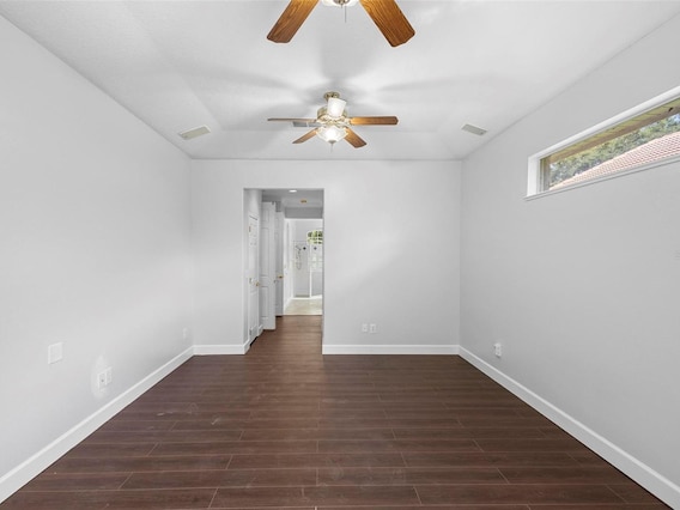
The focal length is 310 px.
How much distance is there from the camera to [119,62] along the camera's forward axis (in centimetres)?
217

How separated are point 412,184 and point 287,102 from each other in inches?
80.2

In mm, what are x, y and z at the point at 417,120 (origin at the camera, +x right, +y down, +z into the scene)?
(816, -1432, 3260)

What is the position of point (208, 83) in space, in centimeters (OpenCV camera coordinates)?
(-110, -144, 253)

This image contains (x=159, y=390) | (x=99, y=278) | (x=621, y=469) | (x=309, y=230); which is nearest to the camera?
(x=621, y=469)

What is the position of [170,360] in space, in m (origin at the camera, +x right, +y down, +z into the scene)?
(-1.96, 1.22, 3.49)

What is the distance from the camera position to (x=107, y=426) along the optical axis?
237 centimetres

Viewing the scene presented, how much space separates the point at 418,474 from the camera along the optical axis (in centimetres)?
190

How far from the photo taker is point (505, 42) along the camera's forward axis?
204 cm

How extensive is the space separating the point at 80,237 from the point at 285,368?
2420 millimetres

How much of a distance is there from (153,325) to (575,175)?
13.5 feet

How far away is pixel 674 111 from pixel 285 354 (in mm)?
4178

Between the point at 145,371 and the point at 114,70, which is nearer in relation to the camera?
the point at 114,70

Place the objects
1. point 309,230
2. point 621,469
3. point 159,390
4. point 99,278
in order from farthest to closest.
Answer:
point 309,230 > point 159,390 > point 99,278 > point 621,469

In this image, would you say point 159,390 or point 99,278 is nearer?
point 99,278

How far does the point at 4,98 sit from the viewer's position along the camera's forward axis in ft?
5.50

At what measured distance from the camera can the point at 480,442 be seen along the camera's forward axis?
7.35 ft

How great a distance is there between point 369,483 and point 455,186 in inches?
140

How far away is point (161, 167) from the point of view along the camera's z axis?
3.29 meters

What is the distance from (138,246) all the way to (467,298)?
3.81 m

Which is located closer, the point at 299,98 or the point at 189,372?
the point at 299,98

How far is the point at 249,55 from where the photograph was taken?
220cm

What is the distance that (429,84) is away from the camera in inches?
101
